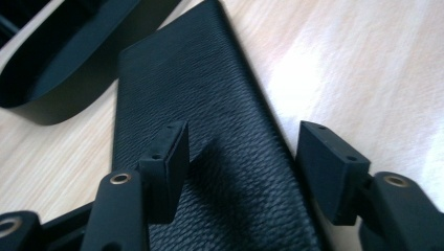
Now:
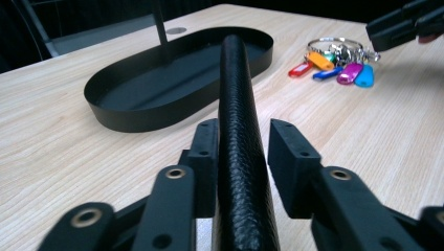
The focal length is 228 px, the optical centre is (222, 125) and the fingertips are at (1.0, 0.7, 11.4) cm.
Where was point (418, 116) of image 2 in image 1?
out of view
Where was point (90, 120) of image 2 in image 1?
[22, 123]
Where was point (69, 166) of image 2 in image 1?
[6, 184]
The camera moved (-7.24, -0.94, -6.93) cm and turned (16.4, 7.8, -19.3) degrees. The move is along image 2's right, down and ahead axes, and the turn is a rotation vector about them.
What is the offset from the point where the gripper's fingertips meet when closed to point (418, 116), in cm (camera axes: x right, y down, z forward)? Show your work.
In image 1: out of view, so can't triangulate
Depth by eye ≈ 24.4 cm
Right of the camera ≈ 21.2 cm
Down from the camera ≈ -1.0 cm
From the fingertips = (right, down, depth) - fingertips = (21.2, -1.0, 24.4) - (1.0, 0.7, 11.4) = (20.2, -1.7, 13.0) cm
If I closed now, would that point be between the fingertips? no
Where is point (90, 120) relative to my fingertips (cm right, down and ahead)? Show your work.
In image 1: (22, 123)
Lens distortion: small
Without the rotation = (22, 123) rotated by (-16.4, -7.8, 19.3) degrees = (-36, 110)
Disparity in x = -36 - 90 = -126 px
Pixels from centre = -36 - 222 = -258 px
Depth = (focal length * move right - pixels from centre * move ahead) / disparity = (228 * (-7.24) - (-258) * (-6.93)) / (-126) = (-1650.72 - 1787.94) / (-126) = -3438.66 / (-126) = 27.3 cm
Right of the camera = (x - centre x) * depth / focal length = (90 - 222) * 27.3 / 228 = -15.8 cm
Down from the camera = (y - centre y) * depth / focal length = (120 - 125) * 27.3 / 228 = -0.6 cm
From the fingertips = (right, down, depth) - fingertips = (-15.8, -0.6, 27.3) - (1.0, 0.7, 11.4) = (-16.8, -1.3, 15.9) cm
If I closed now, would that point be between the fingertips? no
